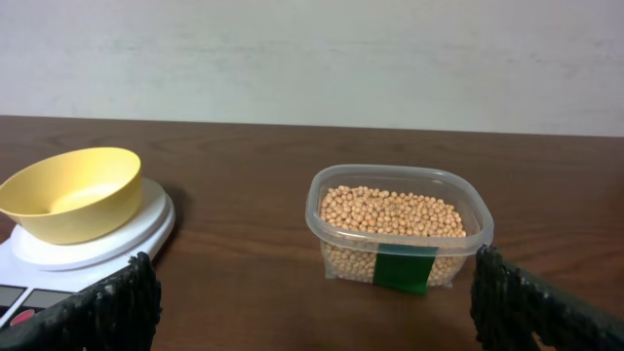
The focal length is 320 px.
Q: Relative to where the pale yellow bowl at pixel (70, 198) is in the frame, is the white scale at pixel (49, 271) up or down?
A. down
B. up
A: A
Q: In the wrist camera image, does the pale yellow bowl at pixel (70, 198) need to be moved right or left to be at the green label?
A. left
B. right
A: B
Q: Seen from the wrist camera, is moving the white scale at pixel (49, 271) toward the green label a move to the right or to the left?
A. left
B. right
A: B
